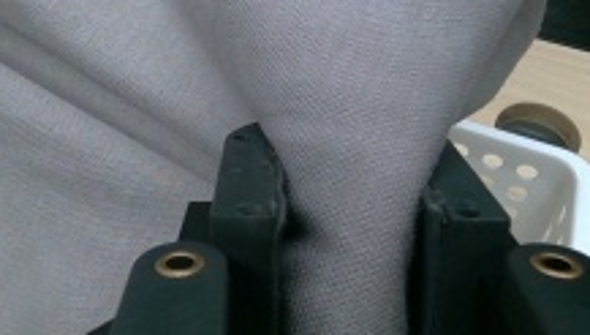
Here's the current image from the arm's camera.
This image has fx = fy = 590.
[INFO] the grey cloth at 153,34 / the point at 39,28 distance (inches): 1.1
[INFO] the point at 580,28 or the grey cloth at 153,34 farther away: point at 580,28
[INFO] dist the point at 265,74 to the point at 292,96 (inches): 0.2
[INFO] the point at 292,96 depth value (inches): 3.4
